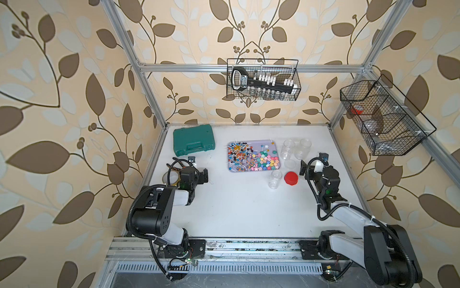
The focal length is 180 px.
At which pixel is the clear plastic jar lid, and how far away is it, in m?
(289, 164), 1.028 m
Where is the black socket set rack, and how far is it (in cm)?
(240, 80), 87.3 cm
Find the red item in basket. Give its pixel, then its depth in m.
(359, 112), 0.830 m
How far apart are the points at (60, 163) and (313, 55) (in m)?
1.125
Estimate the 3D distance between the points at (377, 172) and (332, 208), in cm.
44.8
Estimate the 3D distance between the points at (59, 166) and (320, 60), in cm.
116.1
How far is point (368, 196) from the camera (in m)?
0.926
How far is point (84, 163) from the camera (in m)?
0.638
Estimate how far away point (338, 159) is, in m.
1.061
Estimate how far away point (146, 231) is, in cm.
45.1
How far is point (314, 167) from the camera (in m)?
0.776
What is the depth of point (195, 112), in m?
1.192
